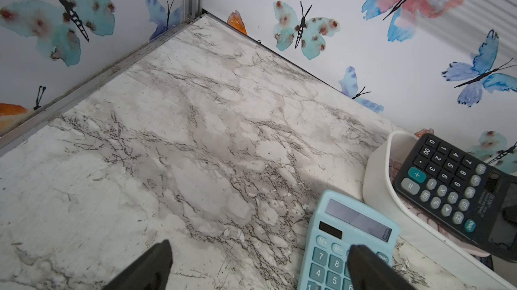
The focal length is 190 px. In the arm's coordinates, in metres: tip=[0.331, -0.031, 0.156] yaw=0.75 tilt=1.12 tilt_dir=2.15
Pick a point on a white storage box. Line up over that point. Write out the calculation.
White storage box: pixel (418, 233)
Spot straight below the gripper: (214, 274)
Offset right in the picture ≈ 0.267 m
Offset up in the picture ≈ 0.046 m
Picture right, in the arm's axes = (cos(yaw), sin(yaw)) = (cos(0.75), sin(0.75)) = (0.732, 0.682)
Picture up, in the arm's axes = (-sin(yaw), cos(yaw)) = (-0.682, 0.732)
Move = offset right × picture right + offset up × picture up = 0.267 × (0.732, 0.682) + 0.046 × (-0.682, 0.732) = (0.164, 0.216) m
New position = tip + move = (0.331, -0.031) + (0.164, 0.216) = (0.495, 0.185) m
Distance to move = √(0.164² + 0.216²) = 0.271 m
Lined up before the move (within 0.02 m)? 0.271 ≥ 0.02, so no
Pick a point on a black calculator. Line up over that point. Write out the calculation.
Black calculator: pixel (463, 192)
Spot straight below the gripper: (214, 274)
Offset right in the picture ≈ 0.325 m
Offset up in the picture ≈ 0.091 m
Picture right, in the arm's axes = (cos(yaw), sin(yaw)) = (cos(0.75), sin(0.75)) = (0.732, 0.682)
Picture up, in the arm's axes = (-sin(yaw), cos(yaw)) = (-0.682, 0.732)
Move = offset right × picture right + offset up × picture up = 0.325 × (0.732, 0.682) + 0.091 × (-0.682, 0.732) = (0.176, 0.288) m
New position = tip + move = (0.331, -0.031) + (0.176, 0.288) = (0.507, 0.257) m
Distance to move = √(0.176² + 0.288²) = 0.338 m
Lined up before the move (within 0.02 m)? 0.338 ≥ 0.02, so no
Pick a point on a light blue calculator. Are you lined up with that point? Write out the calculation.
Light blue calculator: pixel (346, 223)
Spot straight below the gripper: (214, 274)
Offset right in the picture ≈ 0.156 m
Offset up in the picture ≈ 0.052 m
Picture right, in the arm's axes = (cos(yaw), sin(yaw)) = (cos(0.75), sin(0.75)) = (0.732, 0.682)
Picture up, in the arm's axes = (-sin(yaw), cos(yaw)) = (-0.682, 0.732)
Move = offset right × picture right + offset up × picture up = 0.156 × (0.732, 0.682) + 0.052 × (-0.682, 0.732) = (0.079, 0.144) m
New position = tip + move = (0.331, -0.031) + (0.079, 0.144) = (0.410, 0.113) m
Distance to move = √(0.079² + 0.144²) = 0.164 m
Lined up (within 0.02 m)? 0.164 ≥ 0.02, so no
